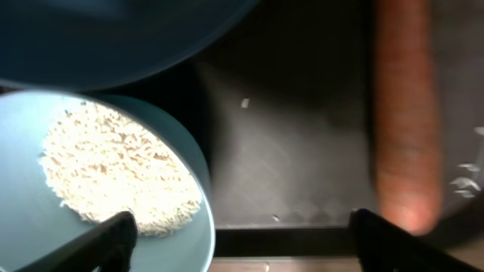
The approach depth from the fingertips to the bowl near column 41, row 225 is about 1.3 in.
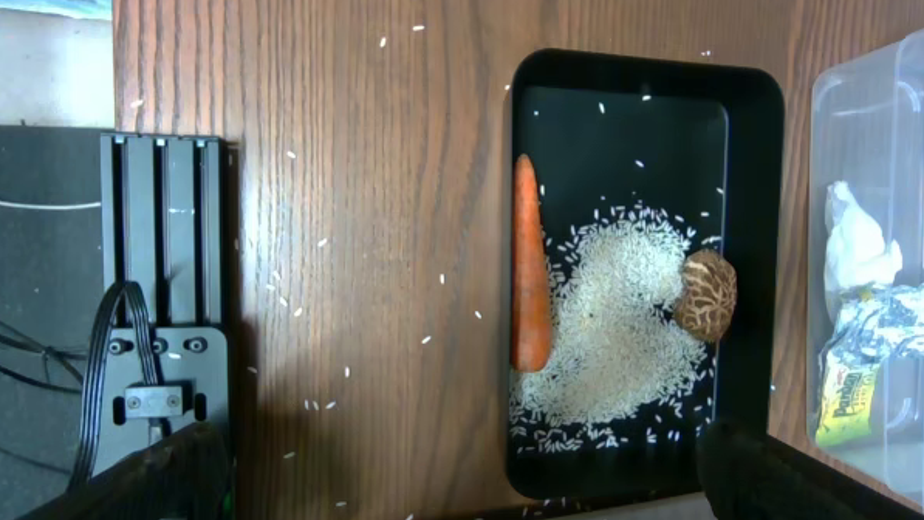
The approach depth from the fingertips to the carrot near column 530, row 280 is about 8.0 in.
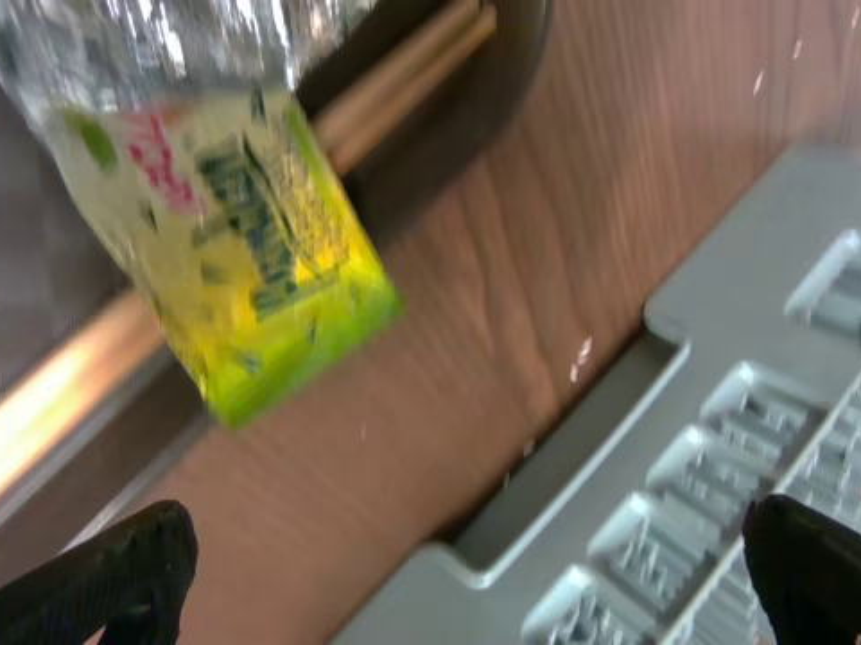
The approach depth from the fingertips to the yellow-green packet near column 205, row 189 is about 2.2 in.
